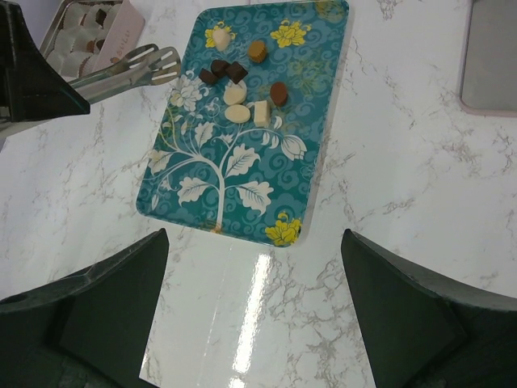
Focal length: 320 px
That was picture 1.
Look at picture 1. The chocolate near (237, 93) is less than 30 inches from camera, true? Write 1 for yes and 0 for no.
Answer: 1
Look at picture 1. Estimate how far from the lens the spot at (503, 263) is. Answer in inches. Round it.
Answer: 13 inches
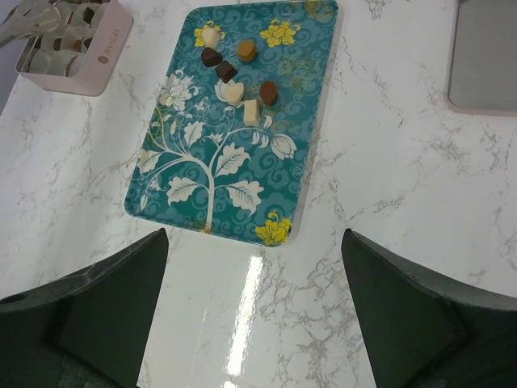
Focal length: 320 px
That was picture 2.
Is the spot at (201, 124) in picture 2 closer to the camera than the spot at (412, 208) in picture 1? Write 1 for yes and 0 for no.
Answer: 0
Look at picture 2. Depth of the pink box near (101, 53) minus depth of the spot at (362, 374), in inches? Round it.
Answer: 9 inches
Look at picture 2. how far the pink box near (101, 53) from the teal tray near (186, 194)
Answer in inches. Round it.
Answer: 13 inches
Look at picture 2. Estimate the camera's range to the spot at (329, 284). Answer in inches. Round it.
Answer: 15 inches
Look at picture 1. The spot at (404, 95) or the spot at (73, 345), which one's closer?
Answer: the spot at (73, 345)
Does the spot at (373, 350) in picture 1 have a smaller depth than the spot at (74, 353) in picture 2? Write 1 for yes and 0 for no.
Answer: 0
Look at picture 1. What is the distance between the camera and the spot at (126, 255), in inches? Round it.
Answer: 4 inches
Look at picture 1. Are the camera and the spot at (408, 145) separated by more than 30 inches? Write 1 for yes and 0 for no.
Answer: 0
